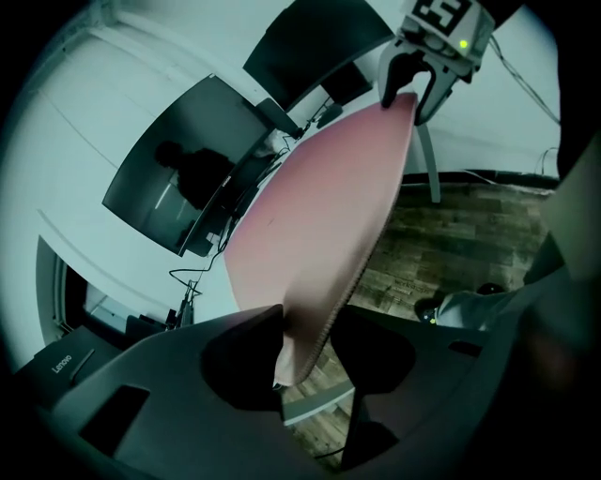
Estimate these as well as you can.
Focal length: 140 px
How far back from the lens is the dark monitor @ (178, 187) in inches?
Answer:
14.2 inches
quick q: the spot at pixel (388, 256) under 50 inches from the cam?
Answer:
Yes
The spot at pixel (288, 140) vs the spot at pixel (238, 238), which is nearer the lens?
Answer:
The spot at pixel (238, 238)
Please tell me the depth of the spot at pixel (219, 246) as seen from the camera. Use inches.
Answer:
18.9 inches
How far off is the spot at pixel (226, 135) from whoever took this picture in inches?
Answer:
15.9 inches
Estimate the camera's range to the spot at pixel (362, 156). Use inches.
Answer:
5.4 inches
